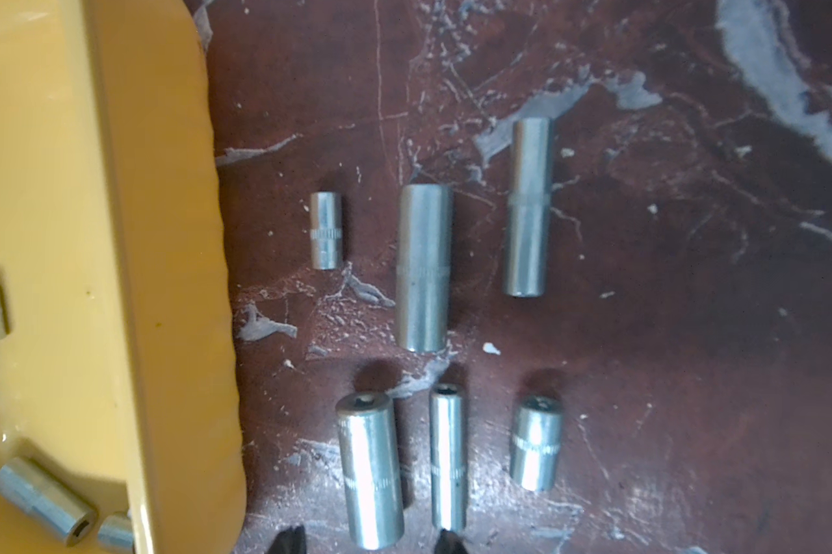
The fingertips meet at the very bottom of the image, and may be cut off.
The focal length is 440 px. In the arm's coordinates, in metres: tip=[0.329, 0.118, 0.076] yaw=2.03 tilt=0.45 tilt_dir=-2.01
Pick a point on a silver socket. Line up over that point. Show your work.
Silver socket: pixel (363, 410)
Going straight down, the gripper lands at: (419, 431)
Error right in the picture ~ -0.017 m
Error up in the picture ~ 0.012 m
Picture right, in the arm's axes = (cos(yaw), sin(yaw)) = (cos(2.03), sin(2.03)) = (-0.443, 0.896)
Picture up, in the arm's axes = (-sin(yaw), cos(yaw)) = (-0.896, -0.443)
Move = error right * picture right + error up * picture up = -0.017 * (-0.443, 0.896) + 0.012 * (-0.896, -0.443) = (-0.003, -0.021) m
Target = tip + move = (0.329, 0.118) + (-0.003, -0.021) = (0.326, 0.097) m
Length of the move = sqrt((-0.003)**2 + (-0.021)**2) = 0.021 m
Lined up before the move (within 0.02 m)? 0.021 >= 0.02, so no
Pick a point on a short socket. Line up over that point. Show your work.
Short socket: pixel (540, 418)
Going straight down, the gripper lands at: (419, 431)
Error right in the picture ~ 0.039 m
Error up in the picture ~ 0.013 m
Picture right, in the arm's axes = (cos(yaw), sin(yaw)) = (cos(2.03), sin(2.03)) = (-0.443, 0.896)
Picture up, in the arm's axes = (-sin(yaw), cos(yaw)) = (-0.896, -0.443)
Move = error right * picture right + error up * picture up = 0.039 * (-0.443, 0.896) + 0.013 * (-0.896, -0.443) = (-0.029, 0.029) m
Target = tip + move = (0.329, 0.118) + (-0.029, 0.029) = (0.300, 0.147) m
Length of the move = sqrt((-0.029)**2 + 0.029**2) = 0.041 m
Lined up before the move (within 0.02 m)? 0.041 >= 0.02, so no
